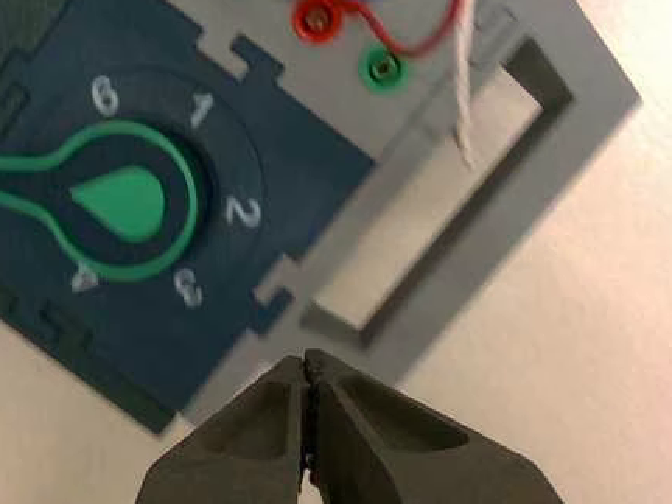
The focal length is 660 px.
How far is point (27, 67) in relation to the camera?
0.189 m

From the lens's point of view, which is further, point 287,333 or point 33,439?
point 33,439

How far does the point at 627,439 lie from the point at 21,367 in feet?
0.905

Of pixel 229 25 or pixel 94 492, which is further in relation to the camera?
pixel 94 492

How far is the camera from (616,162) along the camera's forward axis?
0.287 meters

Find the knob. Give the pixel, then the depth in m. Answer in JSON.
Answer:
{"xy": [109, 204], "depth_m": 0.181}

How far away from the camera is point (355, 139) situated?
0.634 ft

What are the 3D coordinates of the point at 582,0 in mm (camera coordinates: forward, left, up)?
(277, -97, 101)

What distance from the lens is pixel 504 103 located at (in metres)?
0.283

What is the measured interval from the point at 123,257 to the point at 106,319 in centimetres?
2.5

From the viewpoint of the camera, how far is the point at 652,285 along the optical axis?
29.4 cm

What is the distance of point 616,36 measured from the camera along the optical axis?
0.279 m

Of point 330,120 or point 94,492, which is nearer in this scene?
point 330,120

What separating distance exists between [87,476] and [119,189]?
0.183 meters

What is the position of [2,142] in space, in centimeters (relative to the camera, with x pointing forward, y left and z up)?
(19.2, 10.2, 3.4)

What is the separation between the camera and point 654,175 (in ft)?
0.944

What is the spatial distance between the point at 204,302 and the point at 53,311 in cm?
4.9

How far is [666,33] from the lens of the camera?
0.917ft
